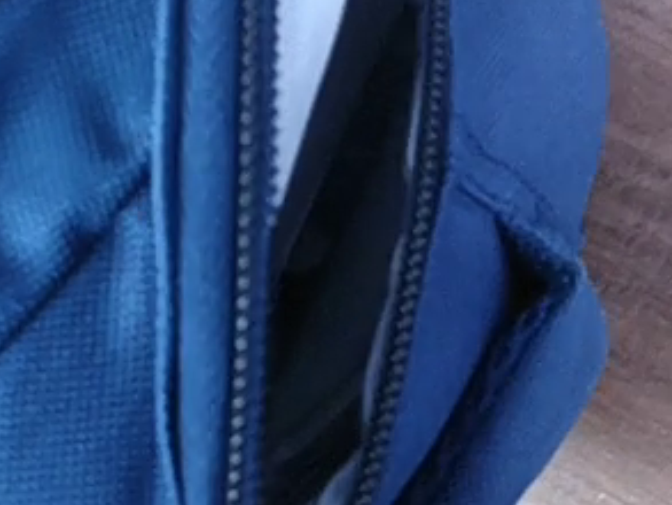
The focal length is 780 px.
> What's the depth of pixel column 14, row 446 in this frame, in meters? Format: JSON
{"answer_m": 0.081}
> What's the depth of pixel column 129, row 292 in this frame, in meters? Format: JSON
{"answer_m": 0.087}
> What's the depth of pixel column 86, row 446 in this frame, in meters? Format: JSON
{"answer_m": 0.082}
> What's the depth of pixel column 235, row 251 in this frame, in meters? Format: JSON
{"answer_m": 0.079}
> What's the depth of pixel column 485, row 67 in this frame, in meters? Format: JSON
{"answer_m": 0.118}
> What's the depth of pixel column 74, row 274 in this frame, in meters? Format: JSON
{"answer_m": 0.088}
